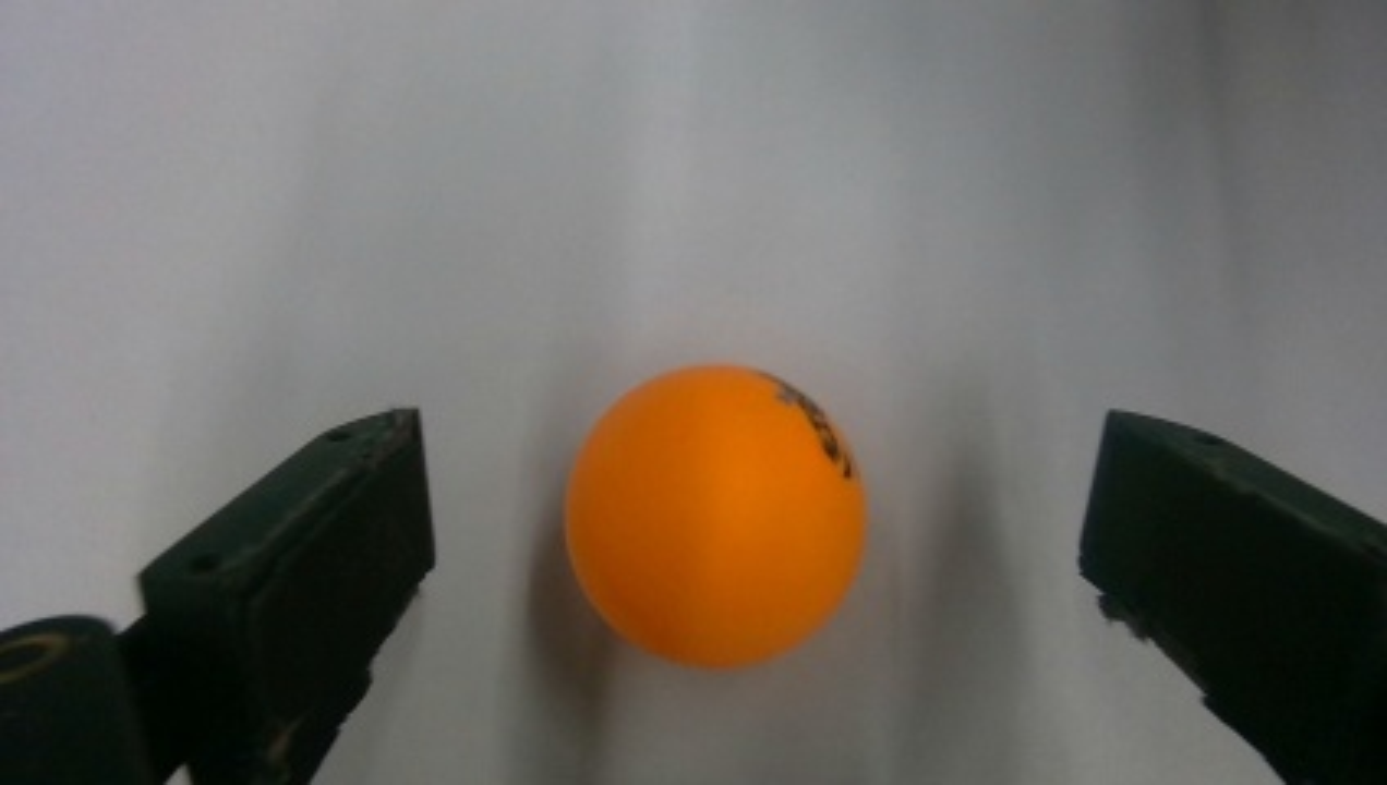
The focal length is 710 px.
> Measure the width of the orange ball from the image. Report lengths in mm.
38
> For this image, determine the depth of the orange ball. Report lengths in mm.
82
